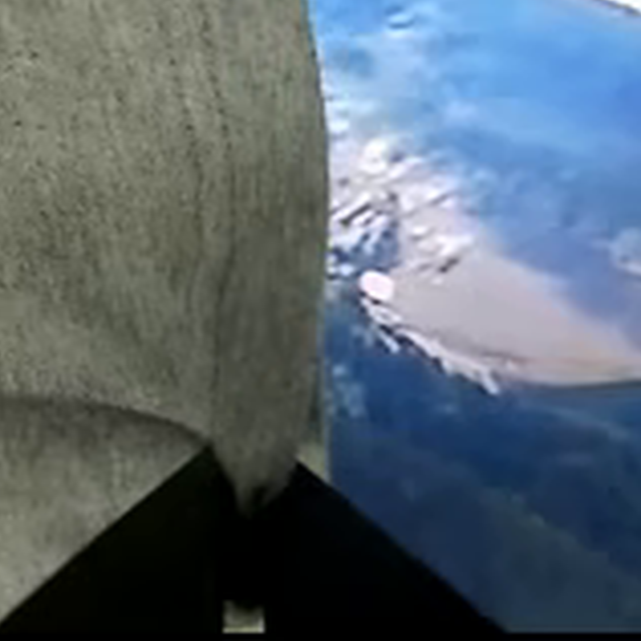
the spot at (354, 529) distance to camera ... 151 millimeters
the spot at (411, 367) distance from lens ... 232 millimeters
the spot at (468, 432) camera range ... 232 millimeters
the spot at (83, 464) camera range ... 211 millimeters
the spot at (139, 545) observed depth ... 138 millimeters
